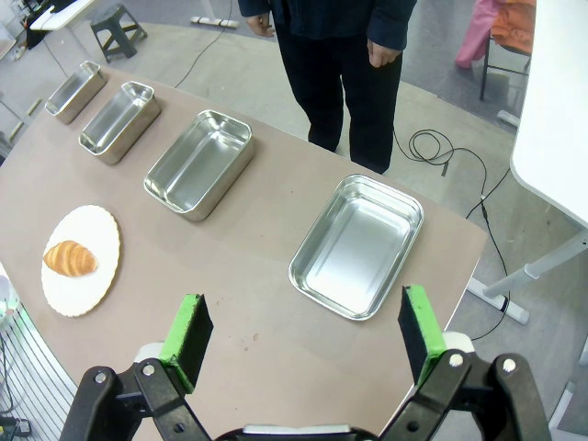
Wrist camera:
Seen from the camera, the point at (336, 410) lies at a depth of 39.3cm.
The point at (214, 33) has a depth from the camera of 216.2cm.
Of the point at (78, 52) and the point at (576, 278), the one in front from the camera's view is the point at (576, 278).
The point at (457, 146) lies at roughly 149.0cm from the camera.
